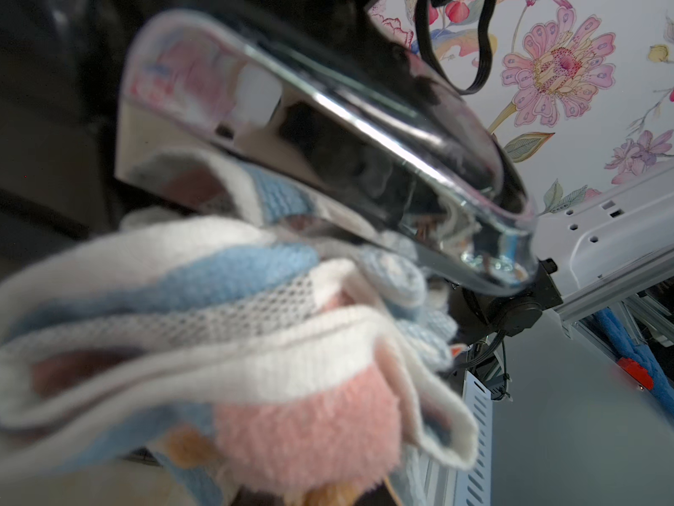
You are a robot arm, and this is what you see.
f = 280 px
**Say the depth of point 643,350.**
68.0 centimetres

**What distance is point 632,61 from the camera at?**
45.0 centimetres

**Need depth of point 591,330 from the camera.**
66.3 centimetres

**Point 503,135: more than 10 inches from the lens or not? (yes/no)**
yes

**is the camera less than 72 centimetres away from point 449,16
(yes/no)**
yes

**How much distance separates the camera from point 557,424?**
41.4 centimetres

